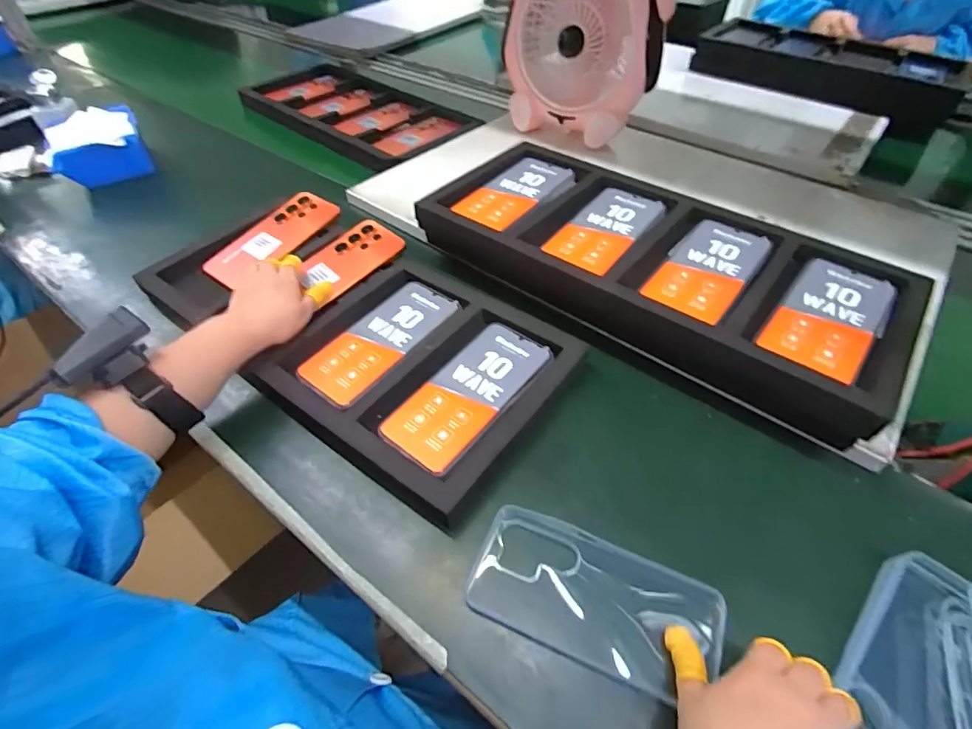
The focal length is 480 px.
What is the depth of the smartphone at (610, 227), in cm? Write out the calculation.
Edge pixels: (541, 249), (665, 206)
Actual span across the view ≈ 14.5 cm
Span in pixels = √((665 − 541)² + (249 − 206)²) = 131 px
Distance = focal length × actual span / span in pixels = 480 × 14.5 / 131 = 53.1 cm
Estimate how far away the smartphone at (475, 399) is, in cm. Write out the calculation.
Edge pixels: (522, 334), (407, 457)
Actual span across the view ≈ 15.8 cm
Span in pixels = √((522 − 407)² + (457 − 334)²) = 168 px
Distance = focal length × actual span / span in pixels = 480 × 15.8 / 168 = 45.1 cm
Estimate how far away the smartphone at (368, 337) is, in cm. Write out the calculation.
Edge pixels: (317, 393), (434, 290)
Actual span across the view ≈ 16.3 cm
Span in pixels = √((434 − 317)² + (393 − 290)²) = 156 px
Distance = focal length × actual span / span in pixels = 480 × 16.3 / 156 = 50.2 cm
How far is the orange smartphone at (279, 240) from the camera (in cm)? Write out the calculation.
Edge pixels: (217, 280), (325, 200)
Actual span across the view ≈ 17.2 cm
Span in pixels = √((325 − 217)² + (280 − 200)²) = 134 px
Distance = focal length × actual span / span in pixels = 480 × 17.2 / 134 = 61.6 cm
